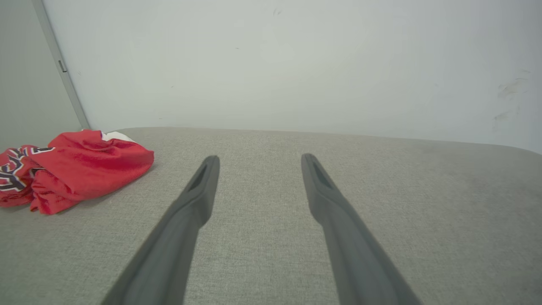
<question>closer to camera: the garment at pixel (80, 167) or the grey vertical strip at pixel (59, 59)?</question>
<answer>garment</answer>
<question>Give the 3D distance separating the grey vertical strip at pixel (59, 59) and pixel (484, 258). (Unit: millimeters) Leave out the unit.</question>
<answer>1021</answer>
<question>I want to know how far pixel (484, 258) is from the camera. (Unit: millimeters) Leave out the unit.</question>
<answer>211</answer>
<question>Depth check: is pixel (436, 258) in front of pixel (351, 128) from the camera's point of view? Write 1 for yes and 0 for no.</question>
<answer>1</answer>
